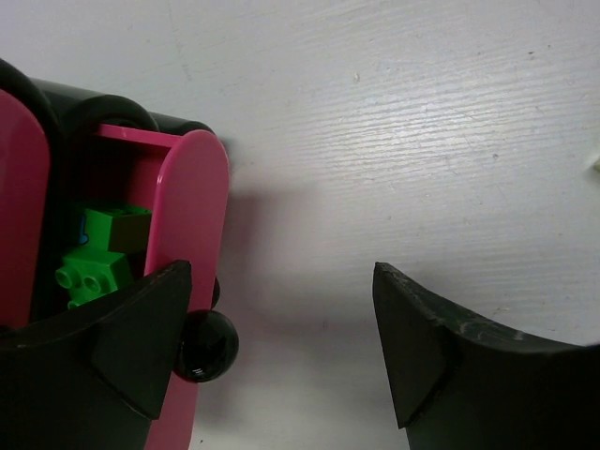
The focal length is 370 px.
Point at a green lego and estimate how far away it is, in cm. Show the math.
Pixel: (92, 272)
Edges: (59, 284), (126, 256)
Size in the image = √((126 − 59)² + (284 − 256)²) = 73 px
Actual size ≈ 2.9 cm
Distance from the camera = focal length × actual size / size in the image = 370 × 2.9 / 73 = 14.7 cm
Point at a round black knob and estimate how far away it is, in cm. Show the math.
Pixel: (209, 344)
Edges: (201, 381), (216, 312)
Size in the image = √((216 − 201)² + (381 − 312)²) = 71 px
Actual size ≈ 2.6 cm
Distance from the camera = focal length × actual size / size in the image = 370 × 2.6 / 71 = 13.5 cm
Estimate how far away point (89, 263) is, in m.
0.14
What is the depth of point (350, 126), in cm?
22.2
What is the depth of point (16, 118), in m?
0.12
